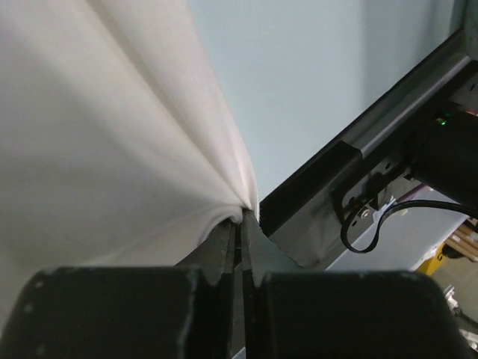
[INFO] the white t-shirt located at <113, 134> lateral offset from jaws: 42 mm to the left
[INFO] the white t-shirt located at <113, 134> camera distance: 100 mm
